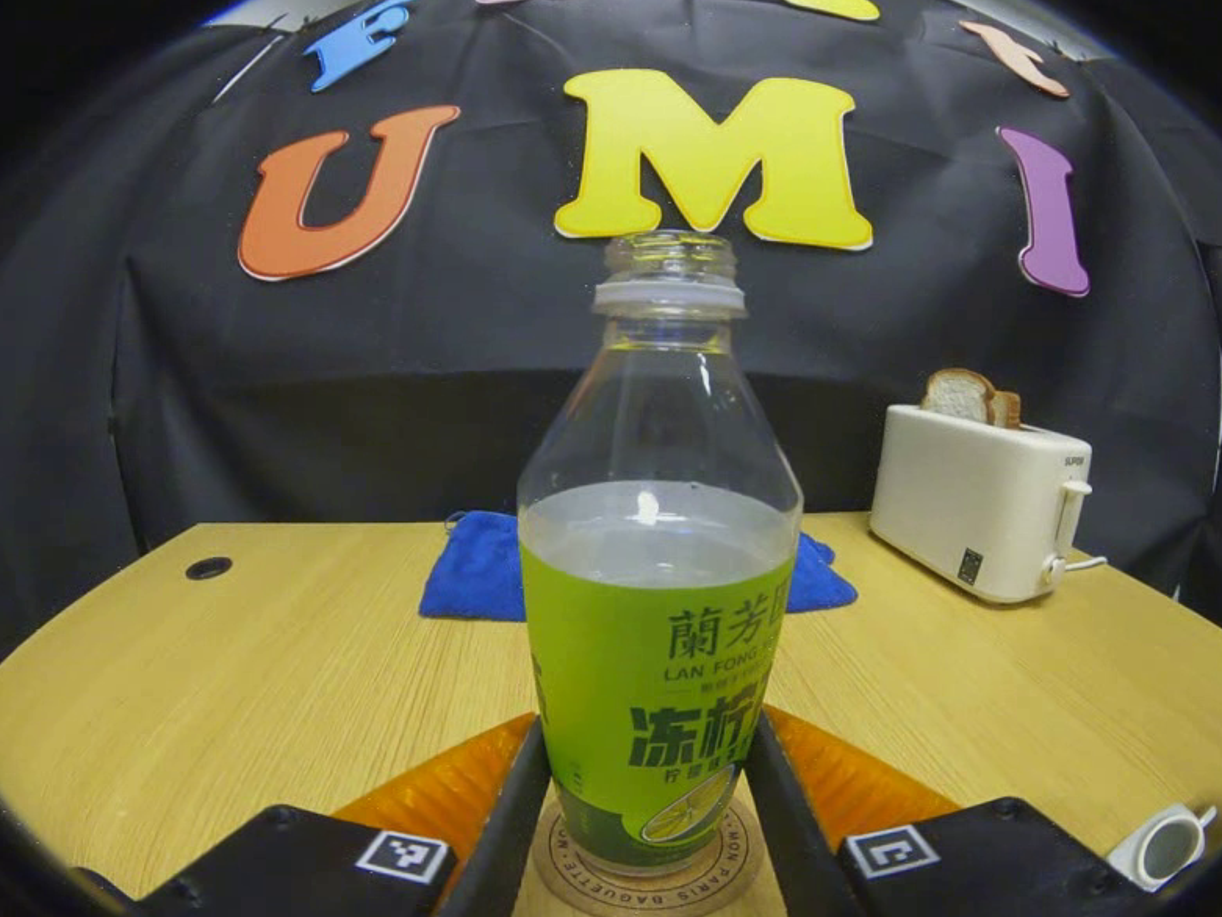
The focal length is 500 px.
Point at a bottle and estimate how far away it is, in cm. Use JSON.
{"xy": [659, 495], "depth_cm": 8.4}
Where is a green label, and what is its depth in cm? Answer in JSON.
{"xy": [651, 654], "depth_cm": 8.6}
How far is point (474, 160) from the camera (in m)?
0.374
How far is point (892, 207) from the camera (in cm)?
38.4
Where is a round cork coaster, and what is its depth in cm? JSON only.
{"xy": [686, 894], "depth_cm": 12.1}
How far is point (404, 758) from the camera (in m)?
0.185
